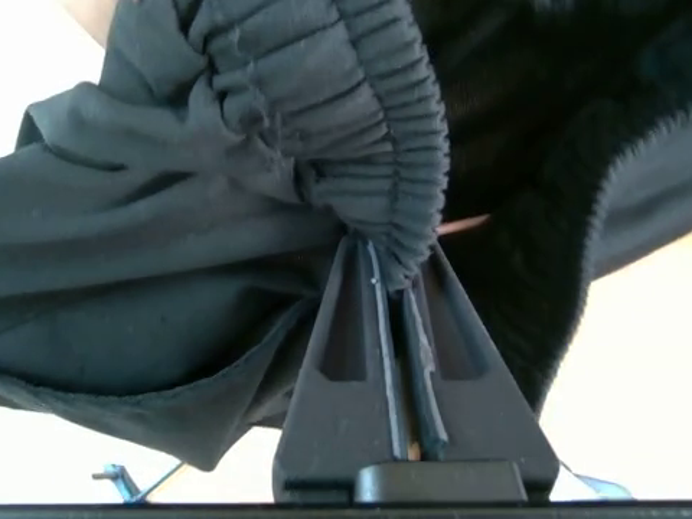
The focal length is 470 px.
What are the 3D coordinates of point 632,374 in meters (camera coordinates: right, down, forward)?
(0.811, 0.326, 1.302)

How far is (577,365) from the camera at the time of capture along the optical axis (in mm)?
1314

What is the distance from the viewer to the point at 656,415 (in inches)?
49.11

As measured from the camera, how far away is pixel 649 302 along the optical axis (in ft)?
4.54

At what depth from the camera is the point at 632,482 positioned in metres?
1.17

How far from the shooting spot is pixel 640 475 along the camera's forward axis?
1190 millimetres

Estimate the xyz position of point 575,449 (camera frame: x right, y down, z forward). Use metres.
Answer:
(0.616, 0.510, 1.233)

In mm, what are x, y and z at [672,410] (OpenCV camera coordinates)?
(892, 413, 1250)

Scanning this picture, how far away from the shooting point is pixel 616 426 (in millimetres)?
1247

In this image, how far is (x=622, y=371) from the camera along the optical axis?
1.31 m

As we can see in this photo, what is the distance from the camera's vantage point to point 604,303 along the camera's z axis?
54.98 inches

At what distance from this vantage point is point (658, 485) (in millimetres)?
1168
